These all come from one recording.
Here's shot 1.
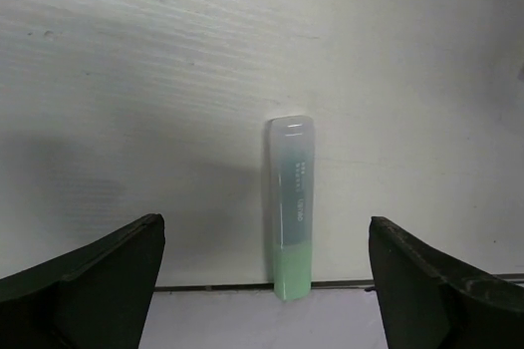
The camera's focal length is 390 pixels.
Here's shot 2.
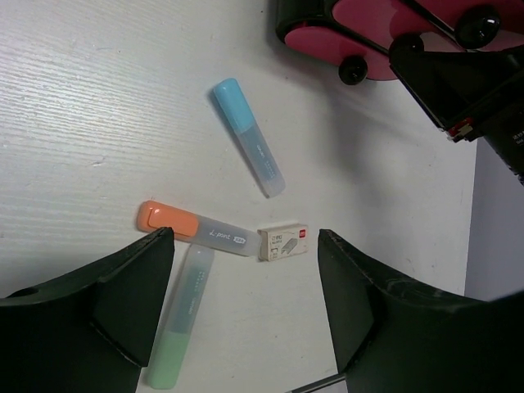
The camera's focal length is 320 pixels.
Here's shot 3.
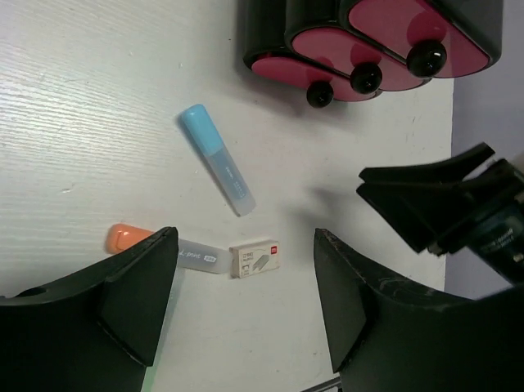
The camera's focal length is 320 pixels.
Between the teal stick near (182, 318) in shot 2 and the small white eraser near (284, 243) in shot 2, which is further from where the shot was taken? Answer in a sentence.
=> Comparing how far the small white eraser near (284, 243) in shot 2 and the teal stick near (182, 318) in shot 2 are from the camera, the farther is the small white eraser.
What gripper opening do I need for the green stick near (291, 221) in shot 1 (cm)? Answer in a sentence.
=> The width of the green stick near (291, 221) in shot 1 is 2.3 cm.
